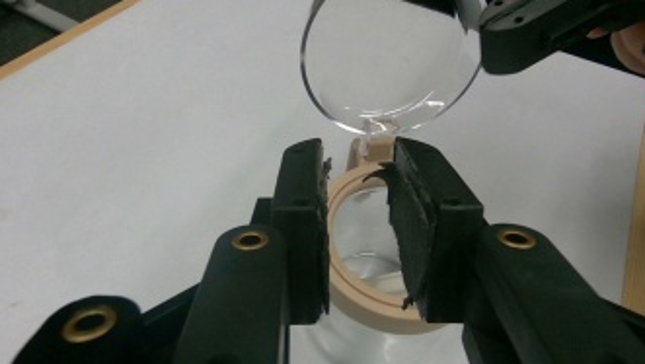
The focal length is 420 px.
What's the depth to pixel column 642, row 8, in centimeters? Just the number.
14.3
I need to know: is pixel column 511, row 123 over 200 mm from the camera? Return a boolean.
true
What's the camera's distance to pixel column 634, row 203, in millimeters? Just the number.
323
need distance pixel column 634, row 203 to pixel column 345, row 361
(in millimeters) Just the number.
259
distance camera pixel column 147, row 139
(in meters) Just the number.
0.332
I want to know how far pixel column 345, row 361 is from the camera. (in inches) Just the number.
9.3
